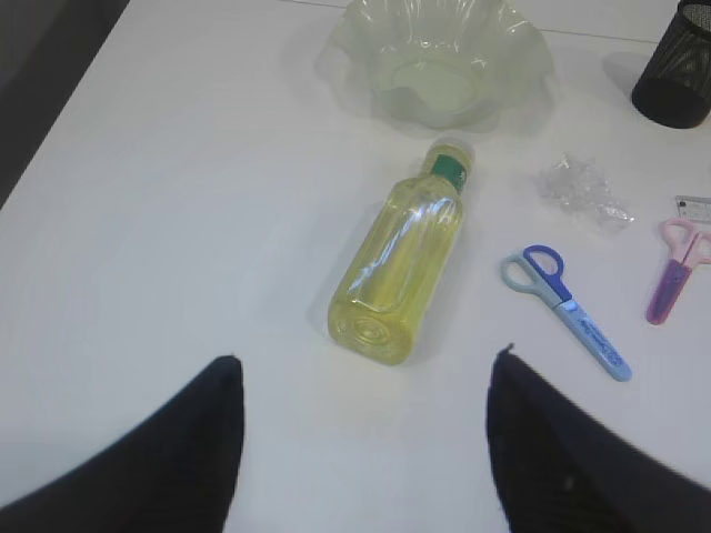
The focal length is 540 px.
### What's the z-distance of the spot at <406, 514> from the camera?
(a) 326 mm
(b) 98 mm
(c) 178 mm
a

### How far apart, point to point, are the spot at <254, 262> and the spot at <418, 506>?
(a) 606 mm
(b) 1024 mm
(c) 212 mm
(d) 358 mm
c

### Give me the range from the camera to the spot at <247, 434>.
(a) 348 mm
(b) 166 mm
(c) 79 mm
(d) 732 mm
a

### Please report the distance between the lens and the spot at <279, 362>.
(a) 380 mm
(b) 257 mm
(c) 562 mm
a

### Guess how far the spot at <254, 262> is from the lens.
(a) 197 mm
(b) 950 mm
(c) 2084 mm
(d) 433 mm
d

